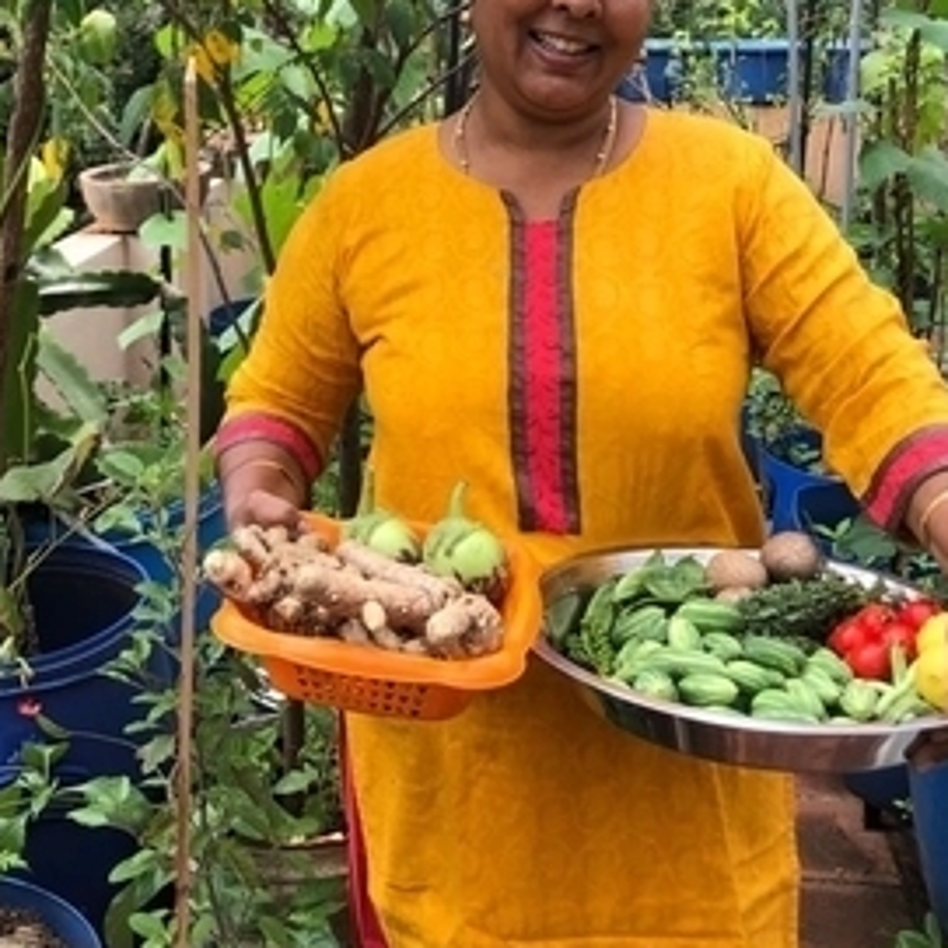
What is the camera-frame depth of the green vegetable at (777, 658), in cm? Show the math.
Opposite edges: (742, 639), (804, 666)
True size across the line of sight ≈ 4.8 cm
Size in pixels = sqrt((804 - 742)^2 + (666 - 639)^2) = 68 px
Focal length ≈ 1620 px
Distance from the camera = focal length * true size / size in pixels = 1620 * 4.8 / 68 = 114.4 cm
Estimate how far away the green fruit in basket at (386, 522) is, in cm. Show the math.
Opposite edges: (344, 523), (421, 551)
True size across the line of sight ≈ 6.0 cm
Size in pixels = sqrt((421 - 344)^2 + (551 - 523)^2) = 82 px
Distance from the camera = focal length * true size / size in pixels = 1620 * 6.0 / 82 = 118.5 cm
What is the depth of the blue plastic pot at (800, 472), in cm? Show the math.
Opposite edges: (802, 424), (802, 530)
True size across the line of sight ≈ 18.7 cm
Size in pixels = 530 - 424 = 106 px
Distance from the camera = focal length * true size / size in pixels = 1620 * 18.7 / 106 = 285.8 cm
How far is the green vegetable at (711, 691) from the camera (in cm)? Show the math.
Opposite edges: (677, 689), (738, 689)
True size across the line of sight ≈ 4.1 cm
Size in pixels = 738 - 677 = 61 px
Distance from the camera = focal length * true size / size in pixels = 1620 * 4.1 / 61 = 108.9 cm
